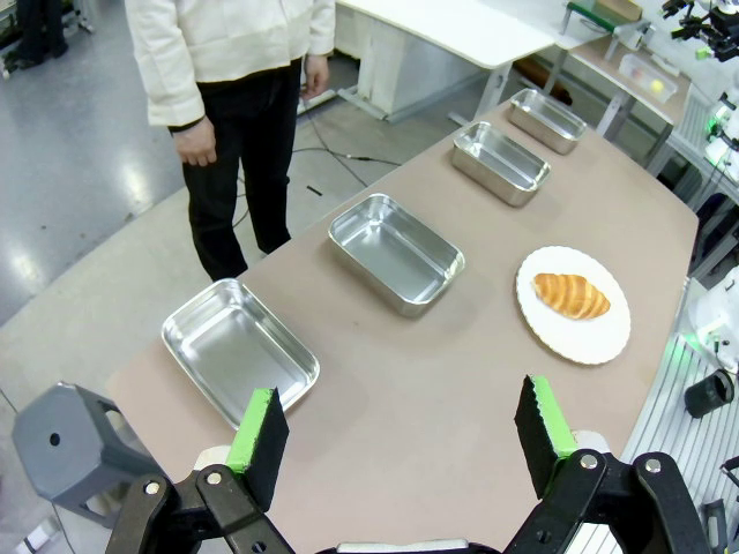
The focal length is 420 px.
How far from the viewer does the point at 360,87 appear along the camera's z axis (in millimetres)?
2302

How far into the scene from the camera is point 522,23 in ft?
4.56

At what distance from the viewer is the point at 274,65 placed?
0.80 meters

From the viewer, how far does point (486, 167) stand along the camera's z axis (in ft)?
2.39

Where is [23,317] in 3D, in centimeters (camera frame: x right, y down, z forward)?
(-149.0, 15.0, 136.2)

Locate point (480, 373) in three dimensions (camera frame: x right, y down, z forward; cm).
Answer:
(15.5, 12.5, 55.9)

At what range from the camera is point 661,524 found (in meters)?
0.06

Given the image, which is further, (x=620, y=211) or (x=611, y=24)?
(x=611, y=24)

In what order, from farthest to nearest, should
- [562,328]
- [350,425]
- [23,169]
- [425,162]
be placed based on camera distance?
[23,169]
[425,162]
[562,328]
[350,425]

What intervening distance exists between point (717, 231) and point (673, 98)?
1.07 m

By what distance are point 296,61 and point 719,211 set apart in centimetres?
244.7

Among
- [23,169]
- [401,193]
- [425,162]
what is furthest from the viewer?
[23,169]

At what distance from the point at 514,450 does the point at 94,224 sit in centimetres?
193.7

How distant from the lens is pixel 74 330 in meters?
1.39

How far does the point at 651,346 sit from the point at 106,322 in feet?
5.71

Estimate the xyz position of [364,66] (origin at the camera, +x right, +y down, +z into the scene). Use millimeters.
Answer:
(-29, -1244, 2186)

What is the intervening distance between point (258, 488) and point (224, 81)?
87.1 cm

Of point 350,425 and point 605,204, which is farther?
point 605,204

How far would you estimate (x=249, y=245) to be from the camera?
1.69 meters

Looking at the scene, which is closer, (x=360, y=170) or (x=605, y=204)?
(x=605, y=204)

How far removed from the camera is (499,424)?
1.708ft

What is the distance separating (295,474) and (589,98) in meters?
3.49

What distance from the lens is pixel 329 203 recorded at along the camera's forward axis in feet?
6.21
